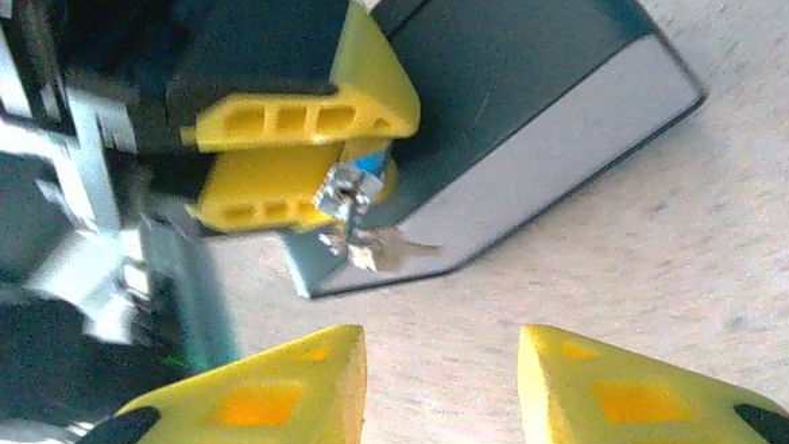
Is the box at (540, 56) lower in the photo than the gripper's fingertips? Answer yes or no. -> No.
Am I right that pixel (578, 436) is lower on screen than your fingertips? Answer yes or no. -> Yes.
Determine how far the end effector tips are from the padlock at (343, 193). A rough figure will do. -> Something like 8 cm.
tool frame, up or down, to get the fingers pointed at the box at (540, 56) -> In the gripper's own frame, the vertical direction toward the box at (540, 56) is up.
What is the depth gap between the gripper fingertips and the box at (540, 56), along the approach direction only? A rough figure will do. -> Approx. 9 cm.
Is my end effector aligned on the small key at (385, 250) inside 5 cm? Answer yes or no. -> yes
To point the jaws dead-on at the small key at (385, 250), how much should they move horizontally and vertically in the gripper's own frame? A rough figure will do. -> Move the gripper 2 cm to the left and 3 cm down.
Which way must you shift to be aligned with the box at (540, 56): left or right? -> I'm going with right.
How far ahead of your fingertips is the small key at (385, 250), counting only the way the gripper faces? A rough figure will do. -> Estimated 7 cm.
